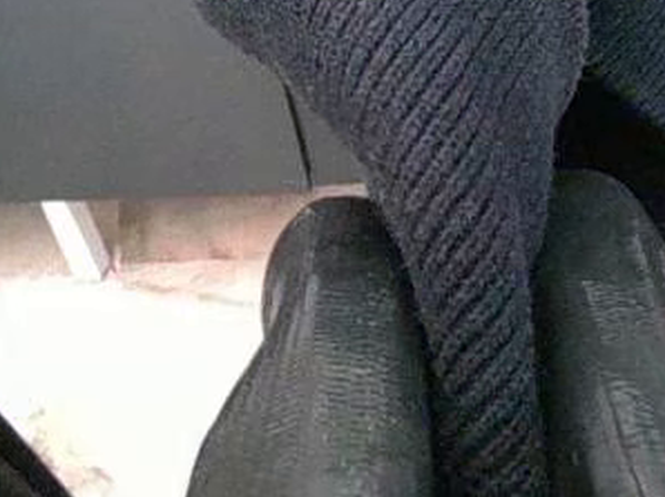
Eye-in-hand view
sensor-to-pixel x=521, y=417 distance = 65mm
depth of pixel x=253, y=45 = 80mm
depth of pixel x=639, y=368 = 60mm
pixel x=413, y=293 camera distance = 70mm
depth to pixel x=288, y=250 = 80mm
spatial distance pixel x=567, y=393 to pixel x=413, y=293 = 14mm
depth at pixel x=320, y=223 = 79mm
